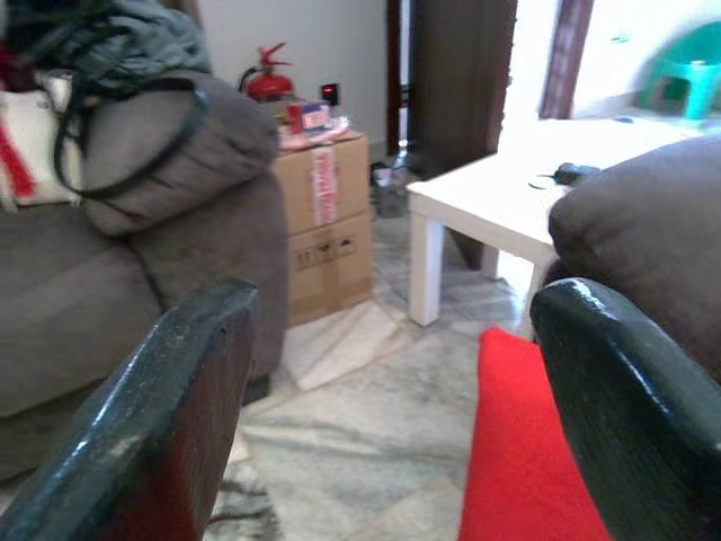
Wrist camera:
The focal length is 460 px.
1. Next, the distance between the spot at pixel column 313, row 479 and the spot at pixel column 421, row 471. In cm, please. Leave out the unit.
18.8
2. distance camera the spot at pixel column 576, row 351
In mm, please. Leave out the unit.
82
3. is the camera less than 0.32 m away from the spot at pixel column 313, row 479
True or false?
false
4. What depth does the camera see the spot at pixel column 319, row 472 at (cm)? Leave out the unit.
79.8
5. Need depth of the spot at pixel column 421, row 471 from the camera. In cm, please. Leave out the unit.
79.4
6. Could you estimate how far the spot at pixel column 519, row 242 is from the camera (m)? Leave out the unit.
0.768
